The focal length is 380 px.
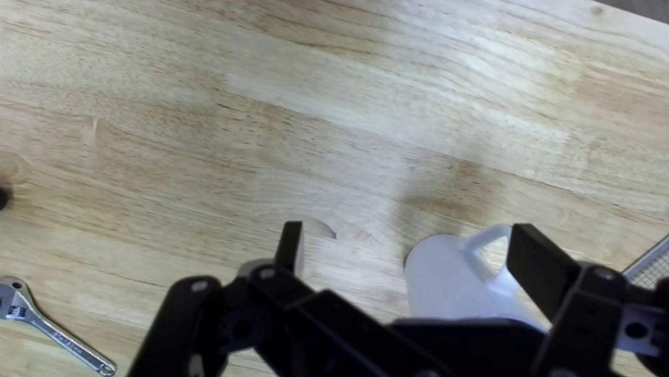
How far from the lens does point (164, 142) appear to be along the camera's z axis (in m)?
0.328

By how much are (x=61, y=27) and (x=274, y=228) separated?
0.233 metres

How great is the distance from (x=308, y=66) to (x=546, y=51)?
184 millimetres

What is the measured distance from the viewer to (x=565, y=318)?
0.089m

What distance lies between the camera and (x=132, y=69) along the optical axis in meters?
0.310

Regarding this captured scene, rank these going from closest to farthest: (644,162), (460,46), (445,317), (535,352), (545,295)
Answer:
(535,352)
(545,295)
(445,317)
(460,46)
(644,162)

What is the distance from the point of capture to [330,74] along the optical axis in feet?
1.003

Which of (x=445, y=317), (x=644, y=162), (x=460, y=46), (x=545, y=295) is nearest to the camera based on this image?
(x=545, y=295)

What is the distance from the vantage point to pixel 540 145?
31.8 cm

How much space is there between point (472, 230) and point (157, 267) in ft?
0.977

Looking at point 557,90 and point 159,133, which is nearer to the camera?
point 557,90

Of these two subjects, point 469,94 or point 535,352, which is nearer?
point 535,352

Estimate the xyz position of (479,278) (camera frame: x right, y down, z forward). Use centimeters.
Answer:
(9.7, 6.0, 26.0)

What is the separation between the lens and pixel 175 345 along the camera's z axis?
8.5 cm

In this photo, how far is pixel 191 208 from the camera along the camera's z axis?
0.348 meters

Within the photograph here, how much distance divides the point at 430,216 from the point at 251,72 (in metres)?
0.195

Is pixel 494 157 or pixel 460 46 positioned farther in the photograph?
pixel 494 157

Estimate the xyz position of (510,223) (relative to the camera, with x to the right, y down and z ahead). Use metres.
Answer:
(0.155, 0.029, 0.342)

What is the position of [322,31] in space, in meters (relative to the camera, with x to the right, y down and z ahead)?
(-0.011, -0.123, 0.296)

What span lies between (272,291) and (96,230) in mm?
325

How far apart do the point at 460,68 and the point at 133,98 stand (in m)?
0.266

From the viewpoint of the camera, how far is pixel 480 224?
1.126 ft

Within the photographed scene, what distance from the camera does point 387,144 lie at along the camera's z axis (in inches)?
12.69
